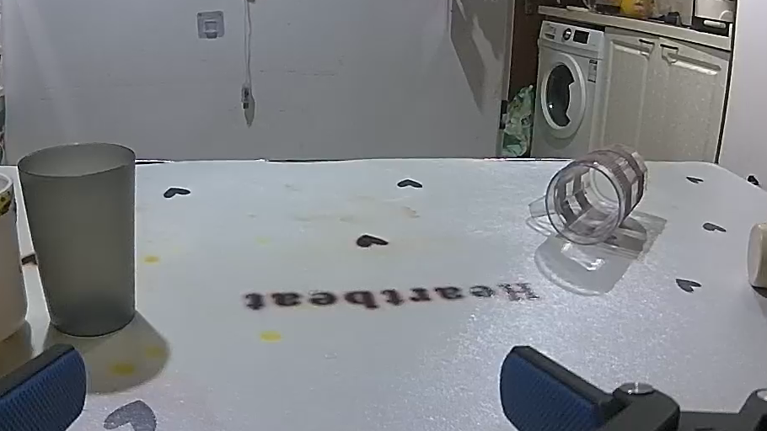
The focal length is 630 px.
Give an estimate of the overall length of the grey tumbler at (76,188). -> 12.1 centimetres
Distance of the grey tumbler at (76,188) from the lens? -> 34.5 centimetres
